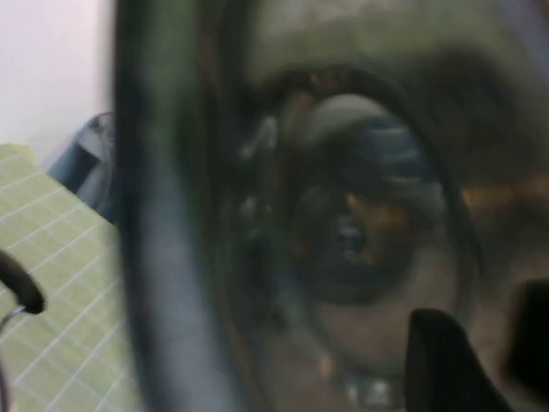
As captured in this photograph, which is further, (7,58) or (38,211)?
(38,211)

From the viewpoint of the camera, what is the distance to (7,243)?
2.136ft

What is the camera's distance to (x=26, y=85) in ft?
2.347

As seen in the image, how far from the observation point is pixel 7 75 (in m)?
0.666

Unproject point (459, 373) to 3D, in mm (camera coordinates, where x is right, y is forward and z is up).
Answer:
(28, 87, -25)

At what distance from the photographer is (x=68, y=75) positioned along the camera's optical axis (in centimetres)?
79.6

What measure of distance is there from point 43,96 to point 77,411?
0.435m

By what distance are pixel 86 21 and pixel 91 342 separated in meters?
0.430

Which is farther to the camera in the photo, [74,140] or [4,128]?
[74,140]

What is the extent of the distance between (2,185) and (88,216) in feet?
0.389

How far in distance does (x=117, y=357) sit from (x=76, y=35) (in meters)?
0.428

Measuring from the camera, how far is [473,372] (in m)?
0.088

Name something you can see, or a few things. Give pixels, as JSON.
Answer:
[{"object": "lid", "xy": [340, 214]}]

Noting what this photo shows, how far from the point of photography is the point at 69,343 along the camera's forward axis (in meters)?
0.593

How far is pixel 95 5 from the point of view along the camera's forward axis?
2.505 ft

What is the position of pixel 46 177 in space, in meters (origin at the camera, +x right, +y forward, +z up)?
(-0.326, 0.808, 0.040)

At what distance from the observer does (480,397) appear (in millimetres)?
82
